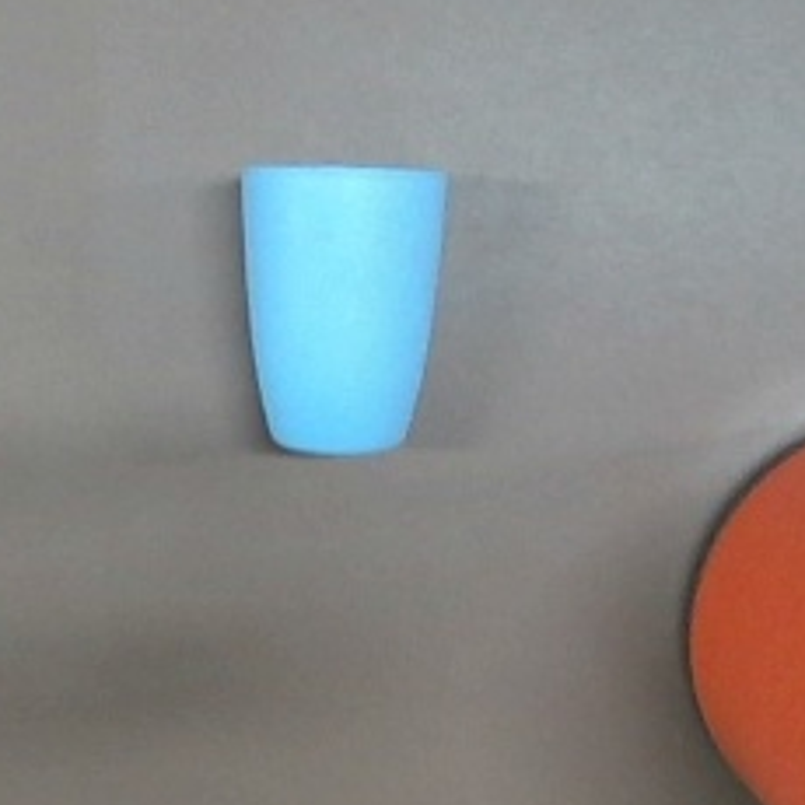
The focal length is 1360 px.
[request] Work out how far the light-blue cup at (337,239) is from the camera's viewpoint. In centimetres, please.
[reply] 47.3
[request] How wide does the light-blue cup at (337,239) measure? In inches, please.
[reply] 2.6
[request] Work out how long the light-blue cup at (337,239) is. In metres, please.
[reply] 0.107
